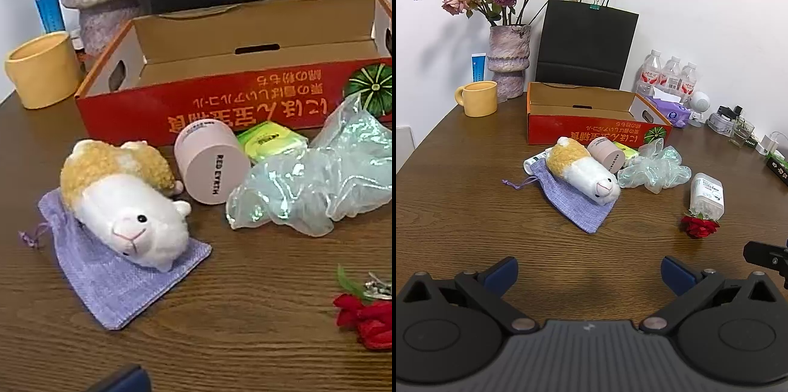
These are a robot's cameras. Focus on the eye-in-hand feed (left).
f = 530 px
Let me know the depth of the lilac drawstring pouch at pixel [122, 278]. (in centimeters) 38.2 centimeters.
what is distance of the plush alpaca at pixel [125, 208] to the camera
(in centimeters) 36.1 centimeters.
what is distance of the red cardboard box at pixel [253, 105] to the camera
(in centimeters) 49.8 centimeters.
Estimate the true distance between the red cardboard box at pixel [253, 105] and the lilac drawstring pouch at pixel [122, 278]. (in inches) 8.5 inches.
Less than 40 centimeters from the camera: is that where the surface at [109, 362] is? Yep.
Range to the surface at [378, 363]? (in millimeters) 286 millimeters.
